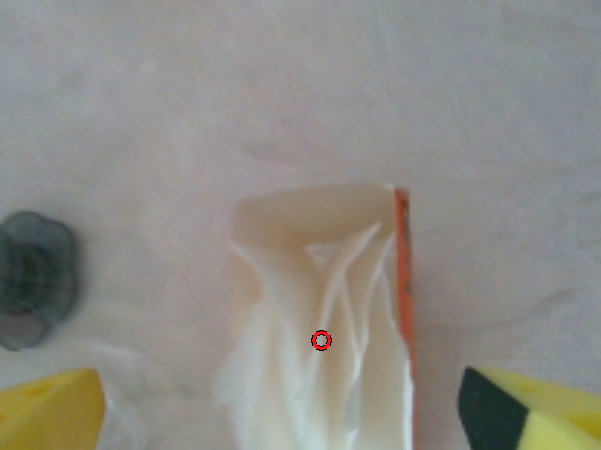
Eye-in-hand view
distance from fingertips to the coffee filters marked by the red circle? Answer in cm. 2.5
